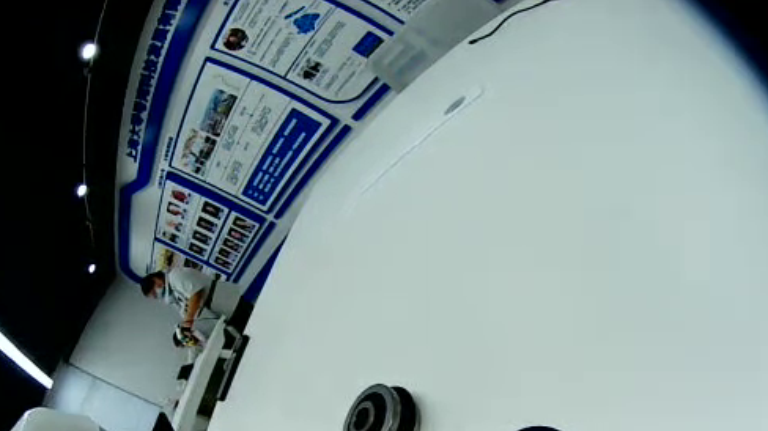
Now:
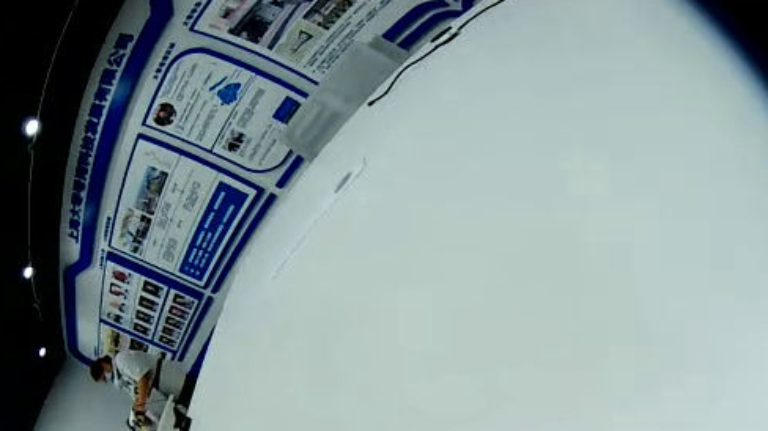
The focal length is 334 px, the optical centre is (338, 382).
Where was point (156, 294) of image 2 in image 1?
[216, 216]
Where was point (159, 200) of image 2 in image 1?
[226, 122]
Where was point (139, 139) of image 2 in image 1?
[206, 62]
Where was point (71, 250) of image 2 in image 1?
[128, 169]
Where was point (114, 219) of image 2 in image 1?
[176, 139]
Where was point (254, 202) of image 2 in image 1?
[327, 131]
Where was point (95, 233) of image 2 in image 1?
[155, 153]
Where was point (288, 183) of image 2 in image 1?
[366, 115]
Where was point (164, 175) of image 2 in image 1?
[233, 98]
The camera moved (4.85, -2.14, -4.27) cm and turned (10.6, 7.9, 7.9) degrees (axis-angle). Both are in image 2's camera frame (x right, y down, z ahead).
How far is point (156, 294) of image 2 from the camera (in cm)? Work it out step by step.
Match in image 1: (216, 216)
Lens distortion: too large to triangulate
Depth ≈ 277.7 cm
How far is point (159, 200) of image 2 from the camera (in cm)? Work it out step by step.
Match in image 1: (226, 122)
Lens distortion: too large to triangulate
Depth ≈ 196.4 cm
